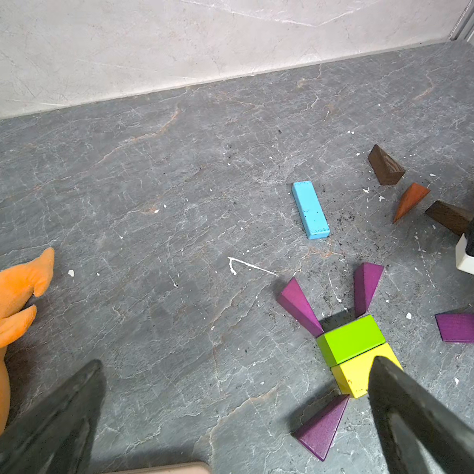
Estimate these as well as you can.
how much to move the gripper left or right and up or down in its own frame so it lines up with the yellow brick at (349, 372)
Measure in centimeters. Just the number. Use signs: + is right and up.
11.2, -15.1
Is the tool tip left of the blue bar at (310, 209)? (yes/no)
Yes.
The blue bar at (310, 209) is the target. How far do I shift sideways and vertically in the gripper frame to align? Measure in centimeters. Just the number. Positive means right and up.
10.5, -6.2
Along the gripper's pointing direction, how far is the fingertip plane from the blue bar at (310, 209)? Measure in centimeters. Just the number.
28.4
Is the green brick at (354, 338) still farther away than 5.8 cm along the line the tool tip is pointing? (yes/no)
Yes.
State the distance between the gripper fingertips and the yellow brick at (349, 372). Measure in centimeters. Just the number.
21.8
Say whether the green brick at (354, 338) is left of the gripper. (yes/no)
No.
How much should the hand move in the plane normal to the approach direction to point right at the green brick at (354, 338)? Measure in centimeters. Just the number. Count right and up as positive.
12.4, -13.5
